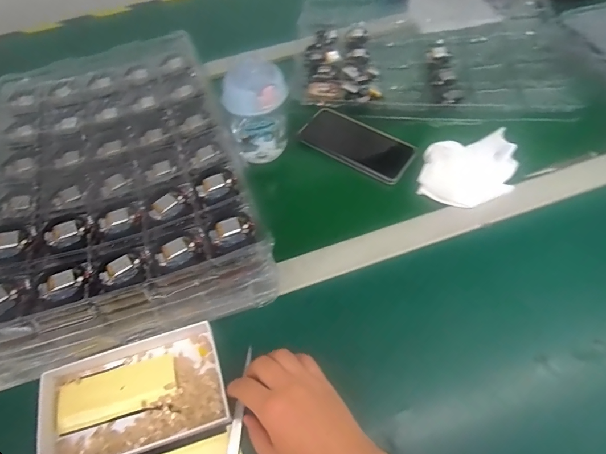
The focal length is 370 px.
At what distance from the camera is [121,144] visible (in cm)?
47.6

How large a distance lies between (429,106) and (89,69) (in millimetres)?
535

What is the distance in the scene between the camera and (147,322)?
0.356 meters

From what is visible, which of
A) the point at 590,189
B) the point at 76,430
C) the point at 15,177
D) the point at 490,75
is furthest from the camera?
the point at 490,75

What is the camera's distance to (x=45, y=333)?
316 mm

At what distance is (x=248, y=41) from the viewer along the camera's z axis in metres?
1.057

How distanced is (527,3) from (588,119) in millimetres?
288

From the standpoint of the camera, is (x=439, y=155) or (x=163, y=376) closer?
(x=163, y=376)

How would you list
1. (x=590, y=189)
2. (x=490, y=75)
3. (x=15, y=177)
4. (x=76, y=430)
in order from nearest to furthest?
(x=76, y=430) < (x=15, y=177) < (x=590, y=189) < (x=490, y=75)

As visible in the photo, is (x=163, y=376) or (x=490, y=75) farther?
(x=490, y=75)

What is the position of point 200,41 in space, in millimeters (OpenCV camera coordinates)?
(-289, -519, 1010)

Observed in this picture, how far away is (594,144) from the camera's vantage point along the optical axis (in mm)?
570

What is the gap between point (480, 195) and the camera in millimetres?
515

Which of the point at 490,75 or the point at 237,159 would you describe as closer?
the point at 237,159

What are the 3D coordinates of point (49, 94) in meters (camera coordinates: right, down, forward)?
(-0.376, -0.197, 0.514)

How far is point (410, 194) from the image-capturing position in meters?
0.528

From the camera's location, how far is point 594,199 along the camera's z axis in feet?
1.696

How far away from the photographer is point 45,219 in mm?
390

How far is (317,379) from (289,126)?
383 mm

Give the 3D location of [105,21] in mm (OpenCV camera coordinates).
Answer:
(-460, -480, 819)

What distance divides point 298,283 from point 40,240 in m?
0.288

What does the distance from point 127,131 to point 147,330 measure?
0.279 meters

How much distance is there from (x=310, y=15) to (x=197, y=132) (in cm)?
42.5
